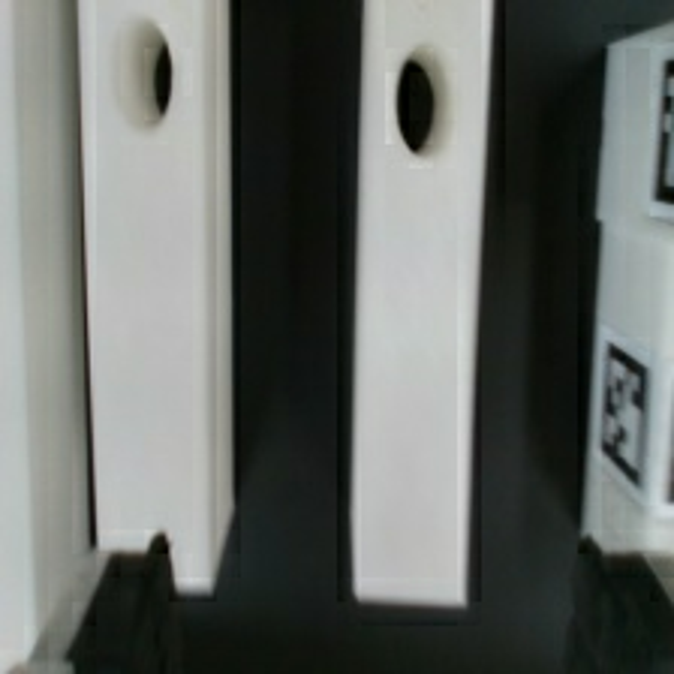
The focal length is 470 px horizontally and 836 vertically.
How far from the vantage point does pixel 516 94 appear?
147 mm

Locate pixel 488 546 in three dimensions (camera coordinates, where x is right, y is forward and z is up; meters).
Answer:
(0.050, 0.163, -0.041)

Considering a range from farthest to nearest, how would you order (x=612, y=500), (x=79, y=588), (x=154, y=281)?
1. (x=612, y=500)
2. (x=154, y=281)
3. (x=79, y=588)

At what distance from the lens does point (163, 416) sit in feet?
0.415

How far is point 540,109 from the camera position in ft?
0.484

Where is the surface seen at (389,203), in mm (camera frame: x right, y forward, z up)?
(12, 121, 19)

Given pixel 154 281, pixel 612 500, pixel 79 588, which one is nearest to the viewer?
pixel 79 588

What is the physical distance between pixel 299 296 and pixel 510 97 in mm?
74

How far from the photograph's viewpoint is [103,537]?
13.0 centimetres

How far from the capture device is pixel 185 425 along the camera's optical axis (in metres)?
0.127

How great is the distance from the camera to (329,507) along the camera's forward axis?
16.1 centimetres

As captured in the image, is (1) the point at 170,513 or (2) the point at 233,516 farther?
(2) the point at 233,516

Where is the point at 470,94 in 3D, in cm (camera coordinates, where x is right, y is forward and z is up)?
(3.2, 11.9, 3.3)

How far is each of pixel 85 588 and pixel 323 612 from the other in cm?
10.3

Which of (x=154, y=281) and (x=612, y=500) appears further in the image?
(x=612, y=500)

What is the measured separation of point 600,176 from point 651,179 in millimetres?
21

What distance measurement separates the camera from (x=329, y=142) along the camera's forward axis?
0.485 feet

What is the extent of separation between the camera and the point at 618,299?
14.5 centimetres

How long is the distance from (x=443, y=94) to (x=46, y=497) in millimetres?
135

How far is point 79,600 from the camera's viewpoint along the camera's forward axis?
0.234ft

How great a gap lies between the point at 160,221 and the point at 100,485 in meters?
0.044

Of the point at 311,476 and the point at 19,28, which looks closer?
the point at 19,28

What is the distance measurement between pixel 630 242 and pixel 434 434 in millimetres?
67
